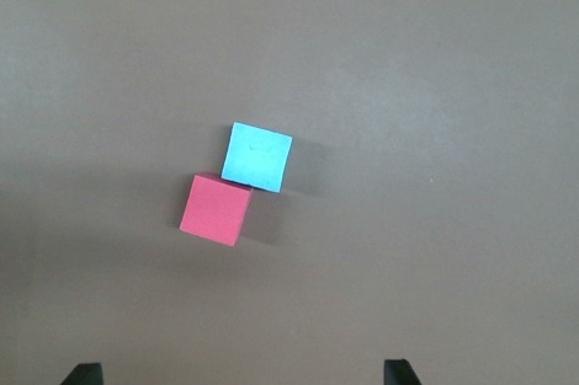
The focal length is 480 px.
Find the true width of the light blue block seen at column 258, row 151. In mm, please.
60 mm
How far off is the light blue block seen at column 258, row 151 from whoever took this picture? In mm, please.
481 mm
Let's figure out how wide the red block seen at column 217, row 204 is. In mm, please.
59 mm
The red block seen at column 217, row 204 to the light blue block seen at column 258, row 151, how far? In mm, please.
68 mm
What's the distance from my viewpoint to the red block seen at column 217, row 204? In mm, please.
488 mm
